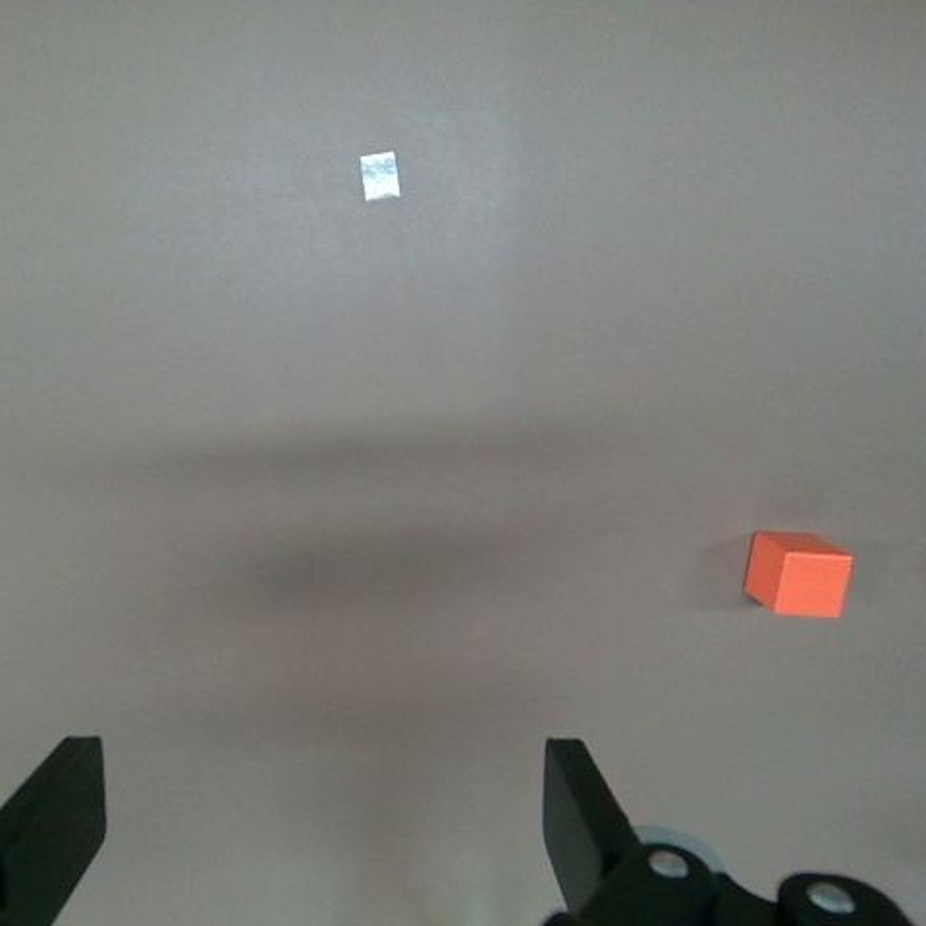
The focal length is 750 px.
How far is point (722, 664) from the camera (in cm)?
60.4
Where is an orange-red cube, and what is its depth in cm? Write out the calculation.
Pixel: (795, 573)
Edge pixels: (790, 614), (806, 535)
Span in the image = sqrt((806 - 790)^2 + (614 - 535)^2) = 81 px
Real span ≈ 6.2 cm
Depth = focal length * real span / span in the image = 750 * 6.2 / 81 = 57.4 cm
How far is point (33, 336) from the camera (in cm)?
54.1
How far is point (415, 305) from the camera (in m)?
0.538
